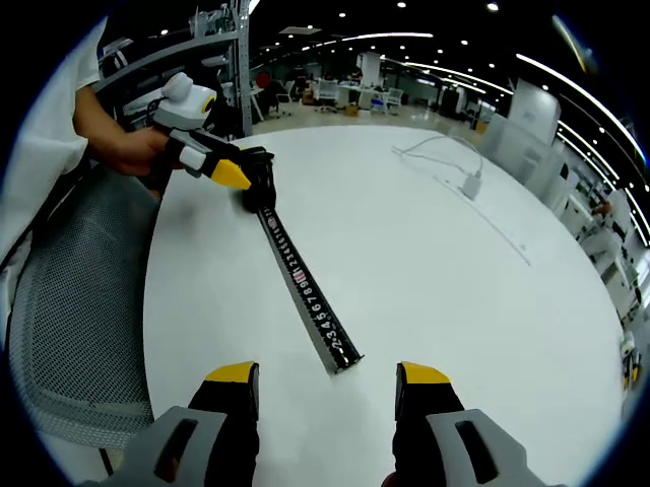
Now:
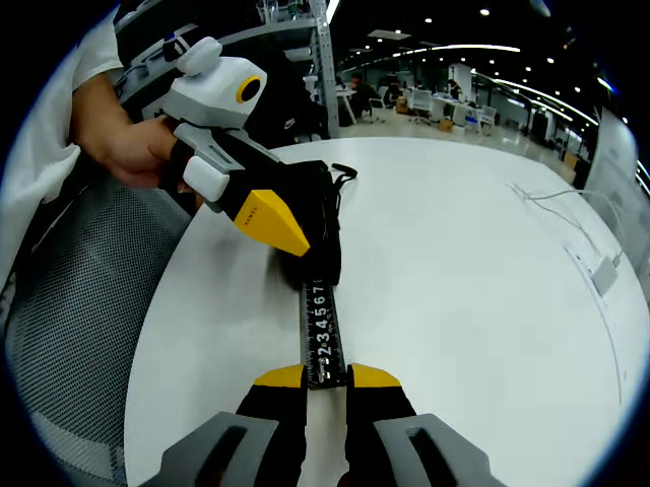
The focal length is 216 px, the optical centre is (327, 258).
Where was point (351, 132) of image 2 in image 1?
[261, 128]
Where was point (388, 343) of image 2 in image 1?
[314, 222]
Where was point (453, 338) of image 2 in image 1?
[349, 216]
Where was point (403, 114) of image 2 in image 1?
[309, 105]
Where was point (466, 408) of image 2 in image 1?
[367, 241]
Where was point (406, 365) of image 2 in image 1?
[326, 228]
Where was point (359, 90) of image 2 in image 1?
[266, 88]
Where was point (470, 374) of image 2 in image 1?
[364, 228]
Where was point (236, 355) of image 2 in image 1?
[233, 248]
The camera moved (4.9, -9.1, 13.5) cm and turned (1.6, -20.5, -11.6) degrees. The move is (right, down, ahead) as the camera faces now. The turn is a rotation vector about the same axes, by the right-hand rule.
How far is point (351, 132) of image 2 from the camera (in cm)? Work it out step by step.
Match in image 1: (261, 128)
Lens distortion: too large to triangulate
Depth by eye: about 276.4 cm
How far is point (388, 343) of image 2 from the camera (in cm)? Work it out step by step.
Match in image 1: (314, 222)
Lens distortion: too large to triangulate
Depth by eye: about 13.7 cm
